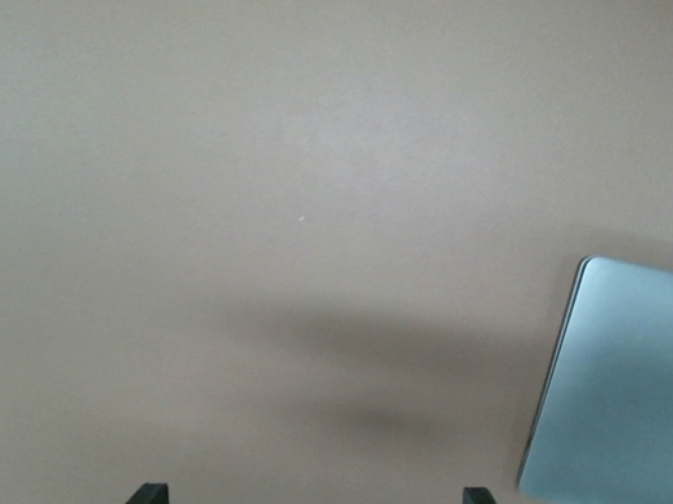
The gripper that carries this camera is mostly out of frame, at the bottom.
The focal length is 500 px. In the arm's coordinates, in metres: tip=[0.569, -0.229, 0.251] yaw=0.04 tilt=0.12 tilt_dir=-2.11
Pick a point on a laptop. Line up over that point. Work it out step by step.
Laptop: at (654, 405)
Spot straight below the gripper: (356, 325)
Gap right in the picture ≈ 0.243 m
Gap up in the picture ≈ -0.067 m
Picture right, in the arm's axes = (cos(yaw), sin(yaw)) = (cos(0.04), sin(0.04)) = (0.999, 0.040)
Picture up, in the arm's axes = (-sin(yaw), cos(yaw)) = (-0.040, 0.999)
Move = gap right × picture right + gap up × picture up = 0.243 × (0.999, 0.040) + (-0.067) × (-0.040, 0.999) = (0.245, -0.057) m
Goal = tip + move = (0.569, -0.229) + (0.245, -0.057) = (0.814, -0.286) m
Length of the move = √(0.245² + (-0.057)²) = 0.252 m
Lined up to begin with (within 0.02 m)? 0.252 ≥ 0.02, so no
